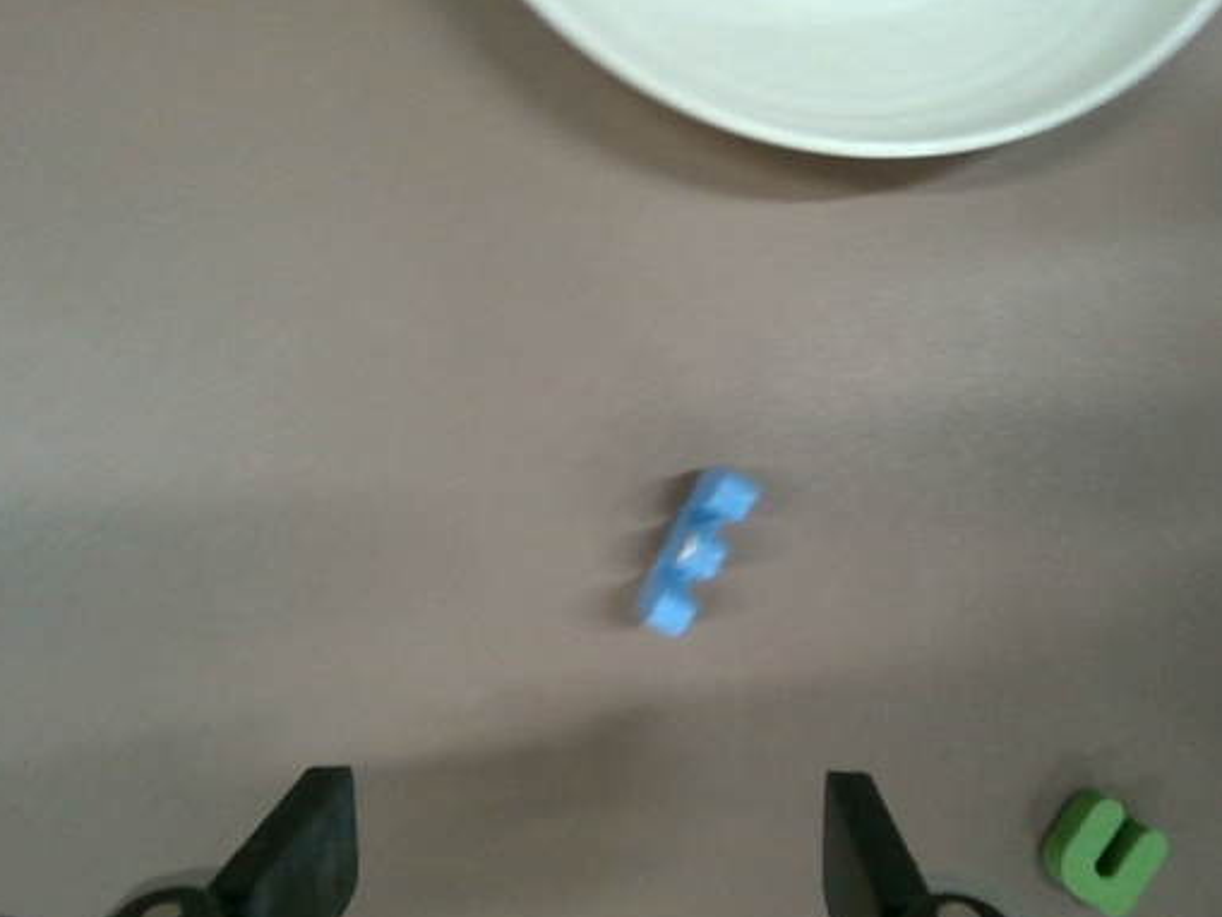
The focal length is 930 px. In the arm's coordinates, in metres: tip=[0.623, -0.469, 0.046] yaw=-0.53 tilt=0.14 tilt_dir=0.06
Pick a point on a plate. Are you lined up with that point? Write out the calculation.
Plate: at (855, 27)
Going straight down, the gripper lands at: (576, 753)
Gap right in the picture ~ 0.066 m
Gap up in the picture ~ 0.164 m
Picture right, in the arm's axes = (cos(yaw), sin(yaw)) = (cos(-0.53), sin(-0.53)) = (0.863, -0.506)
Picture up, in the arm's axes = (-sin(yaw), cos(yaw)) = (0.506, 0.863)
Move = gap right * picture right + gap up * picture up = 0.066 * (0.863, -0.506) + 0.164 * (0.506, 0.863) = (0.140, 0.108) m
New position = tip + move = (0.623, -0.469) + (0.140, 0.108) = (0.763, -0.361) m
Distance to move = sqrt(0.140**2 + 0.108**2) = 0.177 m
Lined up (within 0.02 m)? 0.177 >= 0.02, so no
